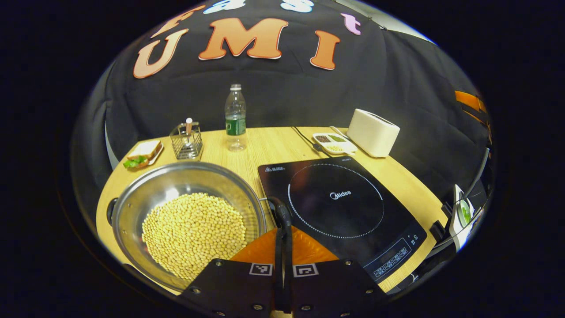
the white toaster at (373, 132) depth (from camera) ... 44 cm
the surface at (206, 246) observed depth ... 16 cm
spatial distance the induction cooktop at (344, 212) to the table at (265, 148) ... 34 cm
